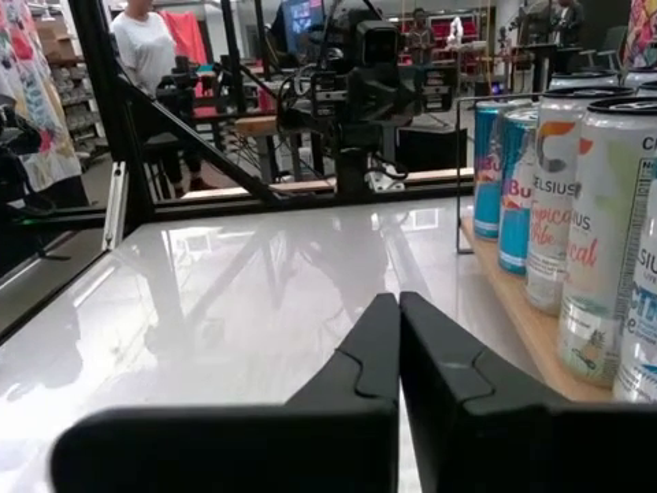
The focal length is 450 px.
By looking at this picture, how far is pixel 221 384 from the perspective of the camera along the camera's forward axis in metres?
0.36

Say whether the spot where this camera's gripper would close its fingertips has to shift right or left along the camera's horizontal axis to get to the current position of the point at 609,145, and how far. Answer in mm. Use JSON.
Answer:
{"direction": "right", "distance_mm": 117}

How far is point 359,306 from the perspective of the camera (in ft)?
1.46

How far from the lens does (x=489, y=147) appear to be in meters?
0.41

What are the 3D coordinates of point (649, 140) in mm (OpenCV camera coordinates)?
(145, -48, 189)

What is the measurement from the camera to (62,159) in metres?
3.29

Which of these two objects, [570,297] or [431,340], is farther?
[570,297]

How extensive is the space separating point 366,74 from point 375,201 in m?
0.26

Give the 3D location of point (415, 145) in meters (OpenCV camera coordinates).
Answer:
(0.494, -0.569, 2.469)

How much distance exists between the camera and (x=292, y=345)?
0.39 meters

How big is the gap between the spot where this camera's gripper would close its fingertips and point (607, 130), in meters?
0.16

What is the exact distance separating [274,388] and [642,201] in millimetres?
273

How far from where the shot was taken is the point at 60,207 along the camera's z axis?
2.758 ft

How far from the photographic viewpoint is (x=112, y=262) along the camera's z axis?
2.036ft

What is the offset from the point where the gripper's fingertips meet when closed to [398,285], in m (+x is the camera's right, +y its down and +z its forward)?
(0.060, 0.024, 0.366)

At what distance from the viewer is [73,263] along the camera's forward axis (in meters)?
0.63

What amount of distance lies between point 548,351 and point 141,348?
34.5 centimetres

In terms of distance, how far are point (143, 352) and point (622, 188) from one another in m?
0.39

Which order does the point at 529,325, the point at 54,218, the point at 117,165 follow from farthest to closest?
the point at 54,218 > the point at 117,165 > the point at 529,325

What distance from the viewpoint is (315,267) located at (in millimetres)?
537

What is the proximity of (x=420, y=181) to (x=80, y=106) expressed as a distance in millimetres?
4424

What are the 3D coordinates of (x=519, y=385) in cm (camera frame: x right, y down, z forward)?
(2.7, 2.0, 6.1)

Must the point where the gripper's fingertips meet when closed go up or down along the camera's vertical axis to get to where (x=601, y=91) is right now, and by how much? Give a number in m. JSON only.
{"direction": "up", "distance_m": 0.119}

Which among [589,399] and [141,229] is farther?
[141,229]

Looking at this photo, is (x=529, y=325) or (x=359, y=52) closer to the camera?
(x=529, y=325)

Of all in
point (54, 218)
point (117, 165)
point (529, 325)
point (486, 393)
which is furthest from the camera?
point (54, 218)
